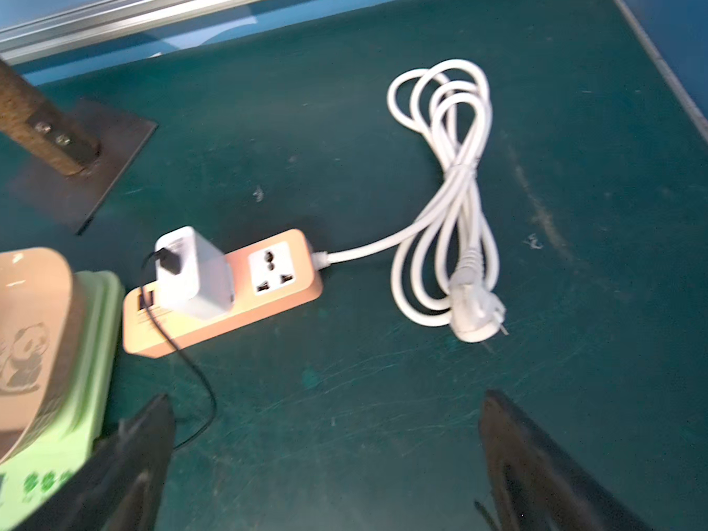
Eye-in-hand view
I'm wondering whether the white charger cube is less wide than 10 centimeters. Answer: Yes.
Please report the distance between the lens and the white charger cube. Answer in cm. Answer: ~23.3 centimeters.
